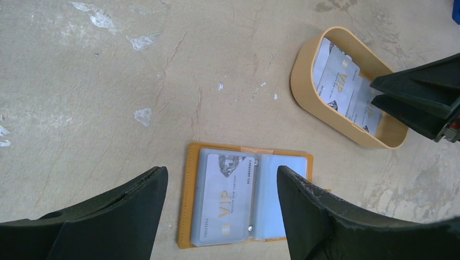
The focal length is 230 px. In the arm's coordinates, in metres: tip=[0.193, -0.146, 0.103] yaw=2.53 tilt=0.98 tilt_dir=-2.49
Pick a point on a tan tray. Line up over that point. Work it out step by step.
Tan tray: pixel (374, 70)
Going straight down, the gripper lands at: (186, 164)
Offset right in the picture ≈ 0.251 m
Offset up in the picture ≈ 0.126 m
Picture right, in the arm's axes = (cos(yaw), sin(yaw)) = (cos(2.53), sin(2.53)) = (-0.819, 0.574)
Picture up, in the arm's axes = (-sin(yaw), cos(yaw)) = (-0.574, -0.819)
Move = offset right × picture right + offset up × picture up = 0.251 × (-0.819, 0.574) + 0.126 × (-0.574, -0.819) = (-0.278, 0.041) m
Goal = tip + move = (0.193, -0.146) + (-0.278, 0.041) = (-0.085, -0.105) m
Length of the move = √((-0.278)² + 0.041²) = 0.281 m
Lined up to begin with (within 0.02 m)? 0.281 ≥ 0.02, so no
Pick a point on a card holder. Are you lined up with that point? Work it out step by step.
Card holder: pixel (230, 209)
Going straight down, the gripper lands at: (186, 164)
Offset right in the picture ≈ 0.044 m
Offset up in the picture ≈ -0.046 m
Picture right, in the arm's axes = (cos(yaw), sin(yaw)) = (cos(2.53), sin(2.53)) = (-0.819, 0.574)
Picture up, in the arm's axes = (-sin(yaw), cos(yaw)) = (-0.574, -0.819)
Move = offset right × picture right + offset up × picture up = 0.044 × (-0.819, 0.574) + (-0.046) × (-0.574, -0.819) = (-0.010, 0.063) m
Goal = tip + move = (0.193, -0.146) + (-0.010, 0.063) = (0.183, -0.083) m
Length of the move = √((-0.010)² + 0.063²) = 0.064 m
Lined up (within 0.02 m)? 0.064 ≥ 0.02, so no
